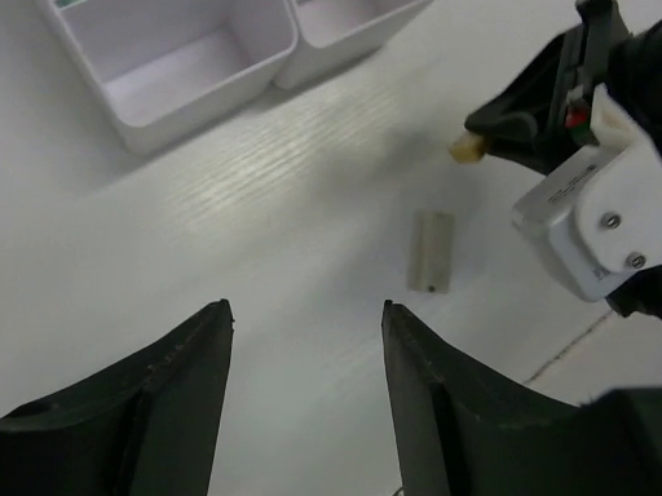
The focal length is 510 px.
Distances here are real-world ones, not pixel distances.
How far from pixel 9,333 is pixel 102,238? Reply in plain English. -> Between pixel 102,238 and pixel 9,333, the distance is 2.7 inches.
How far from pixel 290,375 is pixel 400,322? Reply in plain English. -> Between pixel 400,322 and pixel 290,375, the distance is 7.9 inches.
How far from pixel 366,404 is pixel 239,319? Reply in plain English. -> Between pixel 239,319 and pixel 366,404, the distance is 3.9 inches.
depth check: pixel 400,322 vs pixel 239,319, which is farther
Reply in plain English. -> Looking at pixel 400,322 and pixel 239,319, the one further back is pixel 239,319.
the depth at pixel 96,70? Reply in plain English. -> Relative to the camera, pixel 96,70 sits at a depth of 10.2 inches.
the depth at pixel 102,238? Reply in plain English. -> Along the camera's viewing axis, pixel 102,238 is 10.9 inches out.
Which object has the greater depth, pixel 9,333 or pixel 366,404? Reply in plain English. -> Of pixel 9,333 and pixel 366,404, the one farther from the camera is pixel 366,404.
Could you estimate how far pixel 290,375 is from the camera? Reply in plain English. -> The depth at pixel 290,375 is 12.2 inches.
